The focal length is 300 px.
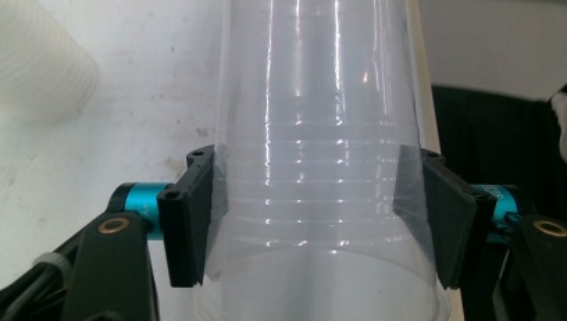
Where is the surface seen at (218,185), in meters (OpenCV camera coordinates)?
(-0.020, 0.008, 0.095)

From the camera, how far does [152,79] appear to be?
0.788ft

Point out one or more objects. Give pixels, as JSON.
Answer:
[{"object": "clear plastic cup", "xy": [324, 178]}]

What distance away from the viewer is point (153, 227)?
0.081 meters

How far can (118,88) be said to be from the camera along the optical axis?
0.782 feet

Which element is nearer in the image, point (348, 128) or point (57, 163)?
point (348, 128)

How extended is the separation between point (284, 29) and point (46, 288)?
8.8cm

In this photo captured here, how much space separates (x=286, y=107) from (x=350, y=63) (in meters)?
0.023

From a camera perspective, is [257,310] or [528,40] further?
[528,40]

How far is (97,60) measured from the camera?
248 millimetres

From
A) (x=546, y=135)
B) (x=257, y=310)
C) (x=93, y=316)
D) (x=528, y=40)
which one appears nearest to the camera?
(x=93, y=316)

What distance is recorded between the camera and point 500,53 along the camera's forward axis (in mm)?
866

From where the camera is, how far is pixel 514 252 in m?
0.066

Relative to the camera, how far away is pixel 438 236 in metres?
0.085

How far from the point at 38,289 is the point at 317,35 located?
93 mm

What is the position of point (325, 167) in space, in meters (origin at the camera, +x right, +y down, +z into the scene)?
(0.012, 0.002, 0.085)

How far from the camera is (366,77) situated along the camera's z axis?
0.296 feet

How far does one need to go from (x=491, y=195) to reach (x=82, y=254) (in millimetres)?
92
